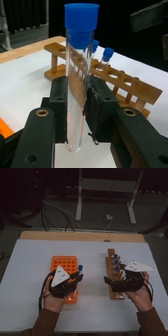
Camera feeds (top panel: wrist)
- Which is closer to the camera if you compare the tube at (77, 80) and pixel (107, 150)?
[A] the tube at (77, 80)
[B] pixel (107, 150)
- [A]
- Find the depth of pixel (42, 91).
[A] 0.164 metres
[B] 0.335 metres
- [B]
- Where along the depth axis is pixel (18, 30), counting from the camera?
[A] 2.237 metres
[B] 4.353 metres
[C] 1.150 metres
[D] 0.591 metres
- [A]
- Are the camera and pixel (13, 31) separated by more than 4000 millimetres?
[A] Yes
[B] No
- [B]
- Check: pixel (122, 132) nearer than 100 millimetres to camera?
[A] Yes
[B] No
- [A]
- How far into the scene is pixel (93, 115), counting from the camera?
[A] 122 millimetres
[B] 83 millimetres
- [B]
